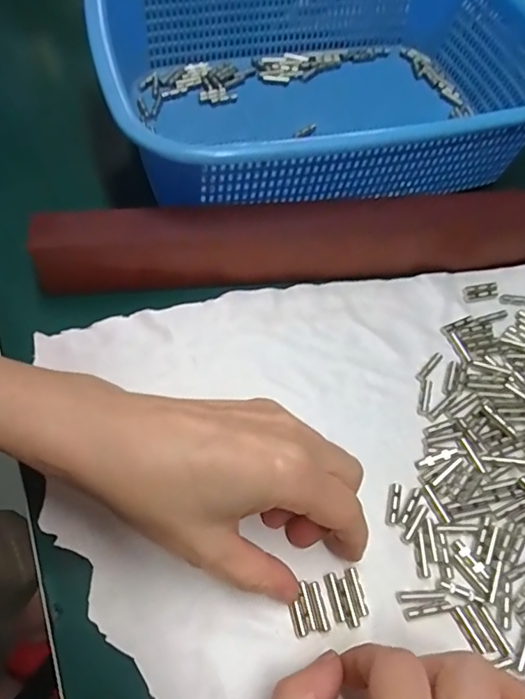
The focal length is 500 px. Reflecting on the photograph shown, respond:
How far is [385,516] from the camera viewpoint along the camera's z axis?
9.36 inches

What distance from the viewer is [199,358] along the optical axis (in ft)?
0.902

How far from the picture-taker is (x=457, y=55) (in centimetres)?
42.1

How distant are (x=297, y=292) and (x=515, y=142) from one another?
16.3 centimetres

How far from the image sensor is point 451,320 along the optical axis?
30.4cm

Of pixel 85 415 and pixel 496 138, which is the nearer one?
pixel 85 415

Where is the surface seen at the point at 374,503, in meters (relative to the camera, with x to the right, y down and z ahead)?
(0.054, 0.075, 0.241)

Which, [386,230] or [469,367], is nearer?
[469,367]

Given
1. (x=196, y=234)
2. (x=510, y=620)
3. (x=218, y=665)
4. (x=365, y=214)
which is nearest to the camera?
(x=218, y=665)

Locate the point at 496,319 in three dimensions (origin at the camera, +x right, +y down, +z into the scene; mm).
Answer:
(137, -16, 309)

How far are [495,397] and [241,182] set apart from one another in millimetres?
182

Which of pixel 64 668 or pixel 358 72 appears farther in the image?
pixel 358 72

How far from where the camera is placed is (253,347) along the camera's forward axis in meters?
0.281

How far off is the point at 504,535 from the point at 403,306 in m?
0.138

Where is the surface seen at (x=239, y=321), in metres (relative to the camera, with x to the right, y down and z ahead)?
(-0.014, -0.015, 0.289)

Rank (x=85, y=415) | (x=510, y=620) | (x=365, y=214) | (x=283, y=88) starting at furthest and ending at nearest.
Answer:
1. (x=283, y=88)
2. (x=365, y=214)
3. (x=510, y=620)
4. (x=85, y=415)

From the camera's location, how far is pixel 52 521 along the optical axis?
0.724ft

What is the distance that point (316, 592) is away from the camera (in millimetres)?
214

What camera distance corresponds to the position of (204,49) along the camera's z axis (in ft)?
1.339

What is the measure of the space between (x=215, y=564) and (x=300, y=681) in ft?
0.173

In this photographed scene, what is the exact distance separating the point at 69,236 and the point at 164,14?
0.718 ft

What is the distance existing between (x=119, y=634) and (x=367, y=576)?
111 millimetres

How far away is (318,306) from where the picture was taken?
30.3 cm
